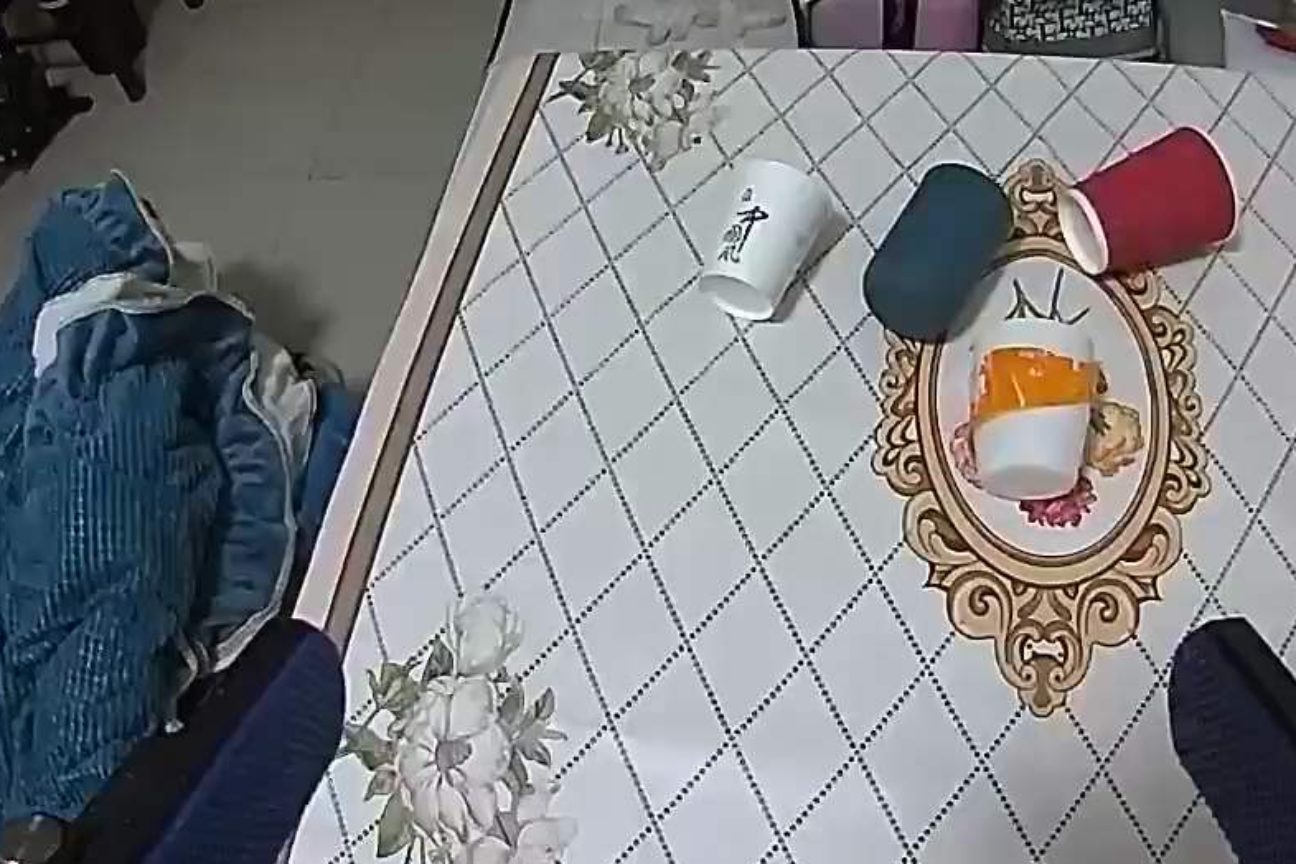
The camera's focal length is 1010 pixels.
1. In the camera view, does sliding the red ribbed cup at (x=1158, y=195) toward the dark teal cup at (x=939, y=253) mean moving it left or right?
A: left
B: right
A
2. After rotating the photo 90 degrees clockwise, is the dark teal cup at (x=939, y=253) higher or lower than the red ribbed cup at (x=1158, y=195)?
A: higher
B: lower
A
